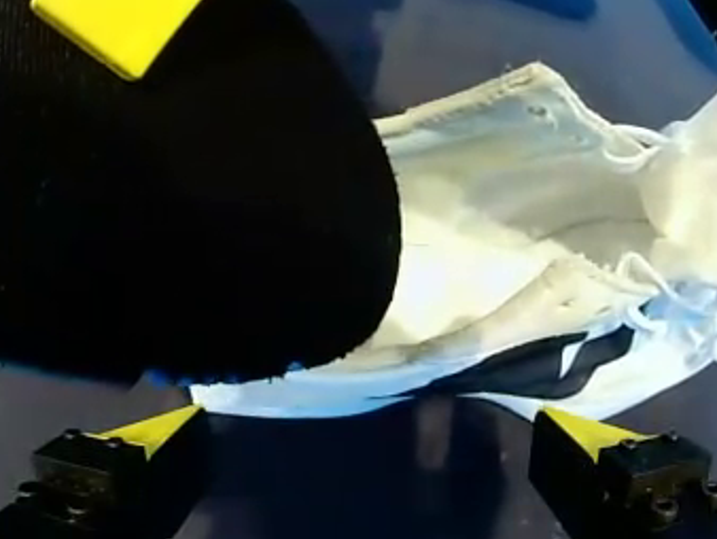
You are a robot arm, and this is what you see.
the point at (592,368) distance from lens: 14.2 cm
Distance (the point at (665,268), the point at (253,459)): 16.9 cm
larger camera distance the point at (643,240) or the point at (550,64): the point at (550,64)
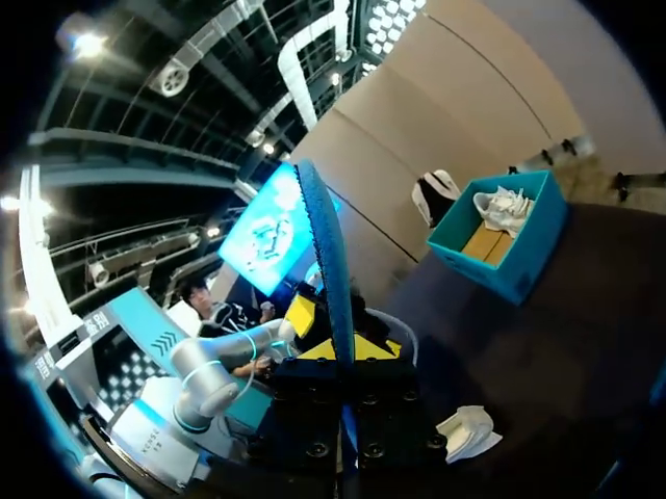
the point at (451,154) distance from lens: 185.7 cm
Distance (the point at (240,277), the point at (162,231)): 360.8 cm
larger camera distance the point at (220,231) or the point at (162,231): the point at (220,231)
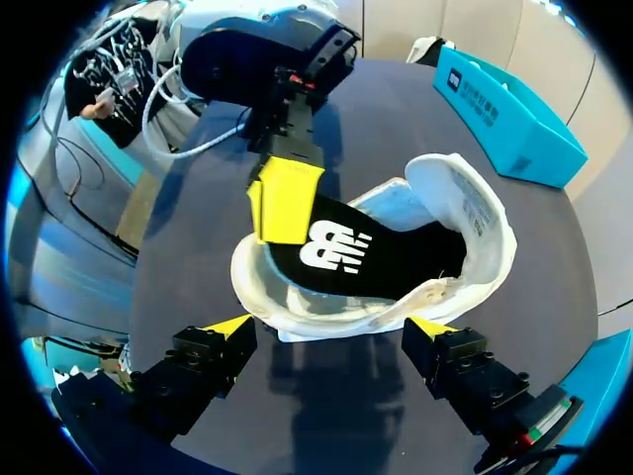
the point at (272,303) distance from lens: 11.6 cm
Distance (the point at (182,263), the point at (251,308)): 20.1 cm
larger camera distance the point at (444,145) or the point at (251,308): the point at (444,145)
